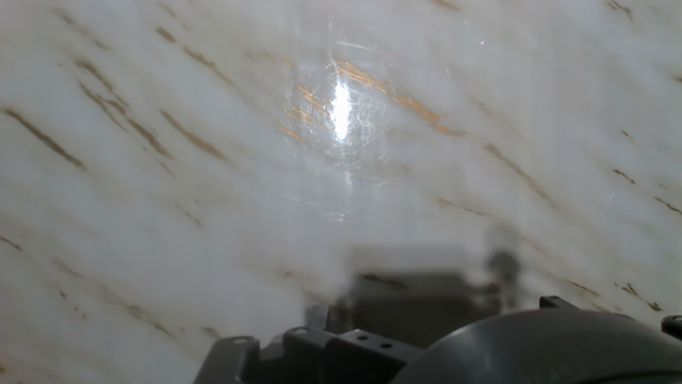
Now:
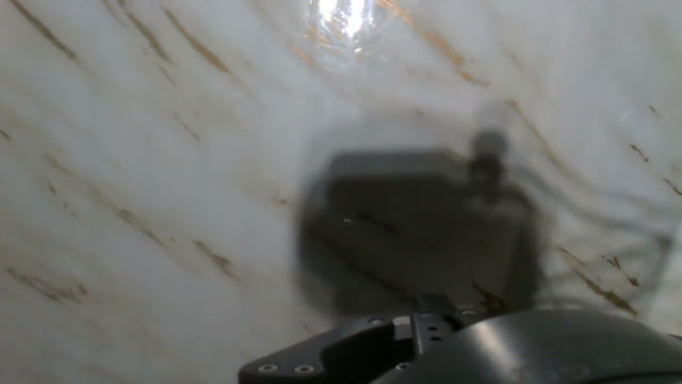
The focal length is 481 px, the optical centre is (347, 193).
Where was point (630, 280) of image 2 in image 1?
[650, 305]
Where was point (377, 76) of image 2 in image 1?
[361, 141]
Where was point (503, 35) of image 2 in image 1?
[470, 89]
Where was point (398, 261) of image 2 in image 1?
[410, 320]
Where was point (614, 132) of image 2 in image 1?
[594, 161]
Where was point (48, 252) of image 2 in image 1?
[59, 360]
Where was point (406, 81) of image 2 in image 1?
[389, 142]
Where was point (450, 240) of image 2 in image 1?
[459, 290]
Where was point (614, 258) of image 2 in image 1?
[627, 286]
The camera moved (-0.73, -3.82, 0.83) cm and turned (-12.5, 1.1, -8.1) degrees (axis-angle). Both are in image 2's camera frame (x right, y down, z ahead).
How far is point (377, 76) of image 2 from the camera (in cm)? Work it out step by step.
In image 1: (361, 141)
Lens distortion: small
With the camera's turn undone = (361, 141) rotated by (12.5, -1.1, 8.1) degrees = (367, 33)
Parallax in y = 33 - 76 = -43 px
Pixels from centre = 33 - 193 = -160 px
Depth = (focal length · move down - pixels from centre · move ahead) / parallax = (481 · (-3.82) - (-160) · 0.83) / (-43) = (-1837.42 - (-132.8)) / (-43) = -1704.62 / (-43) = 39.6 cm
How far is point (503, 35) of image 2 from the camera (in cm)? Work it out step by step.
In image 1: (470, 89)
Lens distortion: small
With the camera's turn undone = (470, 89) rotated by (12.5, -1.1, 8.1) degrees = (491, -7)
Parallax in y = -7 - 35 = -42 px
Pixels from centre = -7 - 193 = -200 px
Depth = (focal length · move down - pixels from centre · move ahead) / parallax = (481 · (-3.82) - (-200) · 0.83) / (-42) = (-1837.42 - (-166)) / (-42) = -1671.42 / (-42) = 39.8 cm
